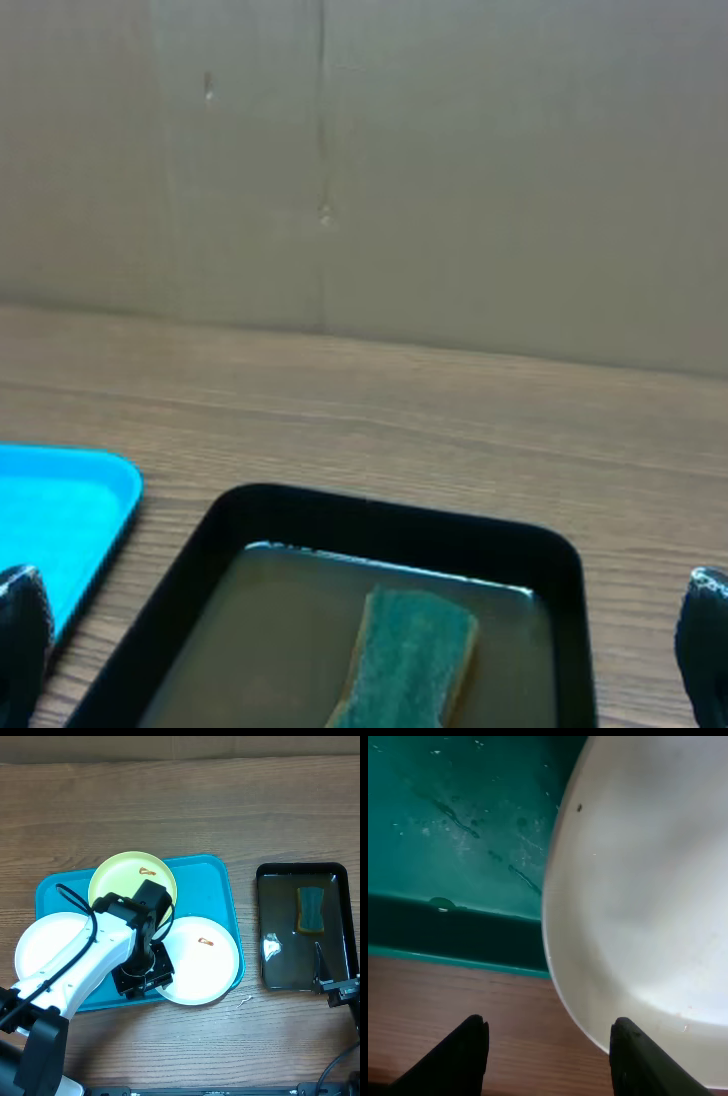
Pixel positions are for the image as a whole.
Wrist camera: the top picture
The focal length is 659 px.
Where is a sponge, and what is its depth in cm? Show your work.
Position in the image: (409, 646)
Edge pixels: (356, 653), (461, 685)
Span in pixels = √((461 - 356)² + (685 - 653)²) = 110 px
Real span ≈ 4.6 cm
Depth = focal length × real span / span in pixels = 659 × 4.6 / 110 = 27.6 cm
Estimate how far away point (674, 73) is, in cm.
49.4
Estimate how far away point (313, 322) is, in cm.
65.1
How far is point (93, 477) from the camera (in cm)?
42.0
